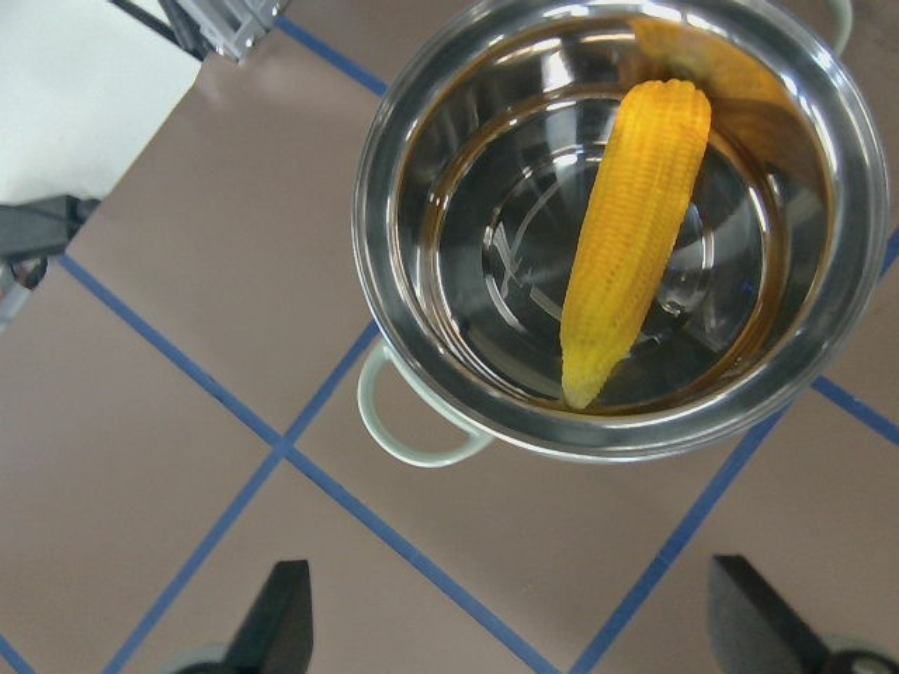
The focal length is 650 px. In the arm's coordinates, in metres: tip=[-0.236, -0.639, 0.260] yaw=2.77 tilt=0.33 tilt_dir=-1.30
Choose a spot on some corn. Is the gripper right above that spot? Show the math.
Corn: pixel (641, 193)
Where the gripper would land: (558, 492)
Gap right in the image ~ 0.054 m
Gap up in the image ~ 0.157 m
Image right, in the arm's axes = (cos(yaw), sin(yaw)) = (cos(2.77), sin(2.77)) = (-0.932, 0.363)
Image up, in the arm's axes = (-sin(yaw), cos(yaw)) = (-0.363, -0.932)
Move = gap right * image right + gap up * image up = 0.054 * (-0.932, 0.363) + 0.157 * (-0.363, -0.932) = (-0.107, -0.127) m
Goal = tip + move = (-0.236, -0.639) + (-0.107, -0.127) = (-0.343, -0.766) m
Length of the move = sqrt((-0.107)**2 + (-0.127)**2) = 0.166 m
Lined up (within 0.02 m)? 0.166 >= 0.02, so no
